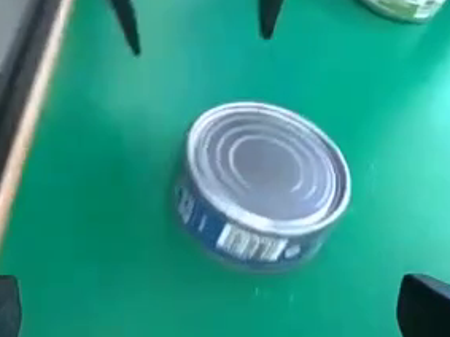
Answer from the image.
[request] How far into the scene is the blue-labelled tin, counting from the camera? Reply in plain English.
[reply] 0.237m.
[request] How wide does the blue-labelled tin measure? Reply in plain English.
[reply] 0.075m or so.
